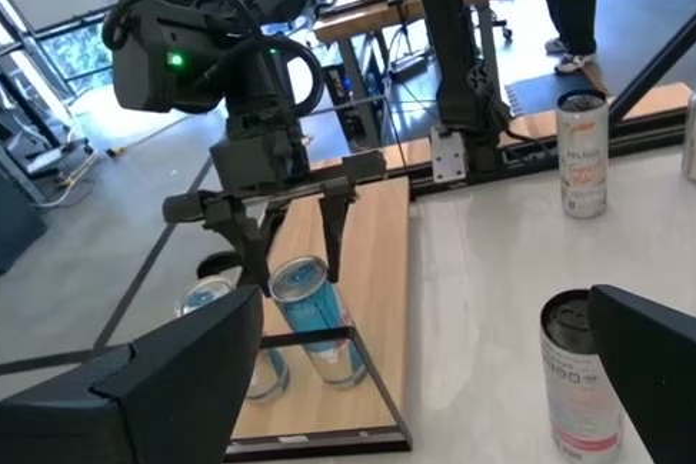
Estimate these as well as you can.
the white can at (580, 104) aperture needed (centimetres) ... 5.4
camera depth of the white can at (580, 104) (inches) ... 21.0
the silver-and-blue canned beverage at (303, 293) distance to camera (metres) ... 0.371
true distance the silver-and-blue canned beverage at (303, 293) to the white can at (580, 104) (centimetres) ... 38.7
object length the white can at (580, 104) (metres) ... 0.162
